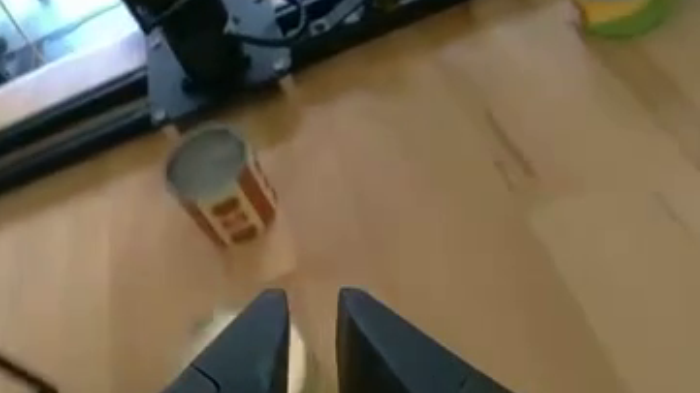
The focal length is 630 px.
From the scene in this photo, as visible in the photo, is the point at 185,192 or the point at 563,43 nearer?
the point at 185,192

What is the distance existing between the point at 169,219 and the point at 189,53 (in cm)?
13.5

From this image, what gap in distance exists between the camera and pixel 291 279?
0.409 meters

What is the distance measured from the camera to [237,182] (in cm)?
40.2

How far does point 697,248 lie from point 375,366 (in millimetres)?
329

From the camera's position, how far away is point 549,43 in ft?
1.567

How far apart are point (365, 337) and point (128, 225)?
0.429 m

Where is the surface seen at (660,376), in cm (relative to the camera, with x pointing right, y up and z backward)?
(14.6, -8.7, -32.4)

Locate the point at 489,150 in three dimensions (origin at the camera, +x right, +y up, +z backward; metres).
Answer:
(0.089, 0.030, -0.433)

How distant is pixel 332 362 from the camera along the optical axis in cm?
36.7

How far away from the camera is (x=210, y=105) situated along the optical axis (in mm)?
509

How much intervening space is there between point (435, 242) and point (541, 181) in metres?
0.076

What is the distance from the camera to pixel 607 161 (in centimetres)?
40.5

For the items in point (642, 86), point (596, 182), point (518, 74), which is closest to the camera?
point (596, 182)

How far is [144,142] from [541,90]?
0.320 metres

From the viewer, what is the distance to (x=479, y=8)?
0.521 metres

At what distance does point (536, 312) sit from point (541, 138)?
0.409 feet

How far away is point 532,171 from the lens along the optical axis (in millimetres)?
415

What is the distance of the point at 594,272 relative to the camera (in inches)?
14.35

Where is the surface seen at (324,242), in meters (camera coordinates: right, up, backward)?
(-0.018, -0.031, -0.420)

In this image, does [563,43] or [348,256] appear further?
[563,43]

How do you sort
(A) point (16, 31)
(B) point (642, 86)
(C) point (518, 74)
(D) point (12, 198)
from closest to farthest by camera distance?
(B) point (642, 86) < (C) point (518, 74) < (D) point (12, 198) < (A) point (16, 31)

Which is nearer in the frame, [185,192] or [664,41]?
[185,192]
